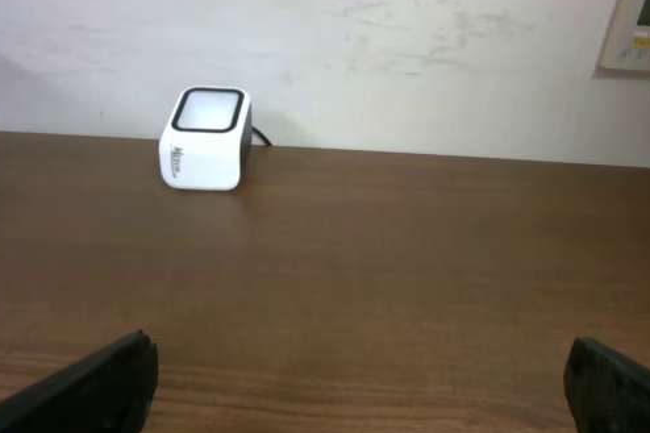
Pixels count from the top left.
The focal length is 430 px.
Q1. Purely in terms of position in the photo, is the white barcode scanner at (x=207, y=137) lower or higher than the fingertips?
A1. Higher.

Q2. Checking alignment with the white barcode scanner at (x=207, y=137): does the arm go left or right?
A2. left

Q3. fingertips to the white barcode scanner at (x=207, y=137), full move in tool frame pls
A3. Left 6.8 inches / down 2.5 inches / forward 15.4 inches.

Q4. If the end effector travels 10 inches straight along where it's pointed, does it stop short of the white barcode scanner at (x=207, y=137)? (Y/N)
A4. Y.

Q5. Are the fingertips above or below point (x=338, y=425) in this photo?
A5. Above.

